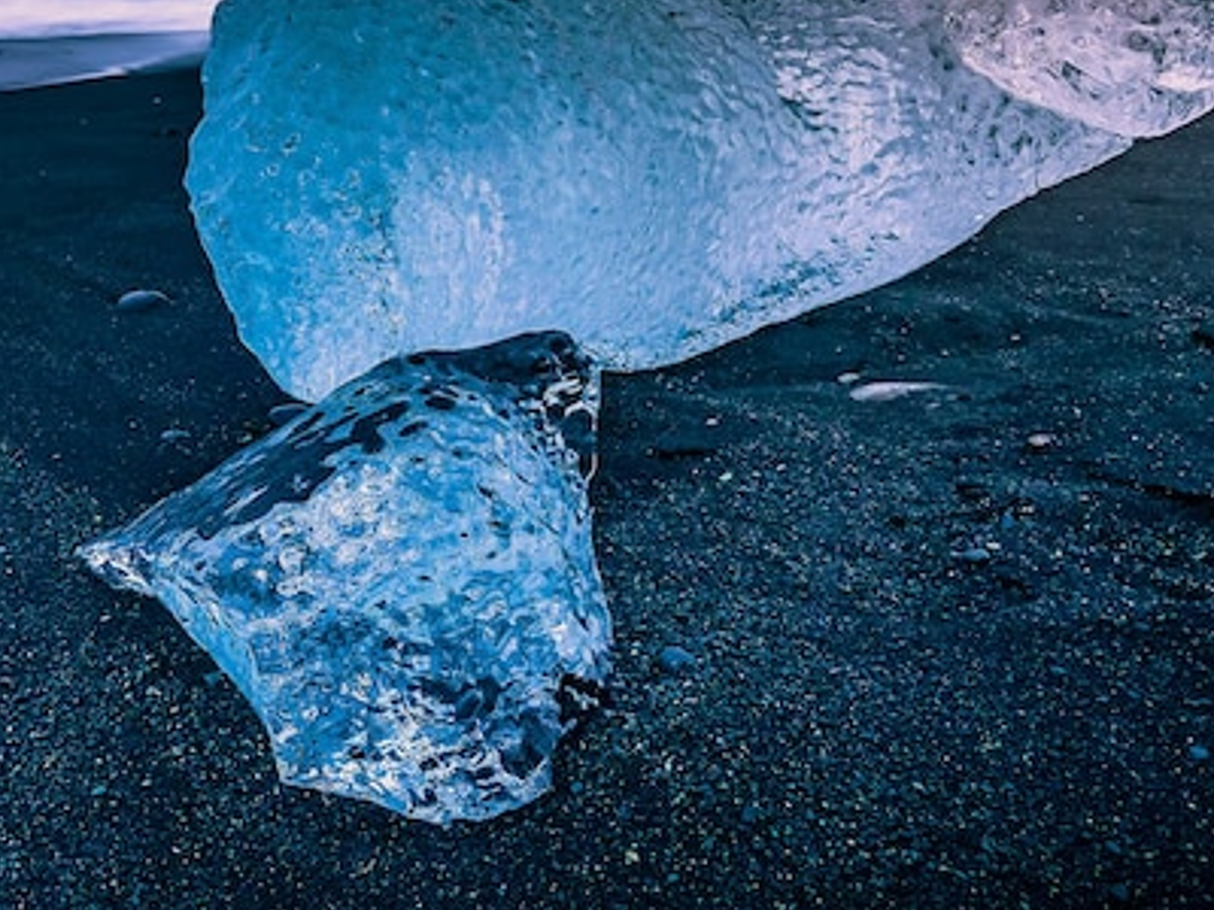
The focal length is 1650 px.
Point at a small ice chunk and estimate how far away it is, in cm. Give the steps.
Pixel: (399, 577)
Opposite edges: (253, 705), (593, 401)
Size in the image = sqrt((593 - 253)^2 + (705 - 401)^2) = 456 px
Real size: about 27.5 cm
Depth = focal length * real size / size in the image = 1650 * 27.5 / 456 = 99.5 cm
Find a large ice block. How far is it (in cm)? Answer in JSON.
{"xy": [735, 37], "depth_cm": 140.0}
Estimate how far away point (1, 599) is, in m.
1.108
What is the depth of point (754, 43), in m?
1.410
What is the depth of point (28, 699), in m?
1.019
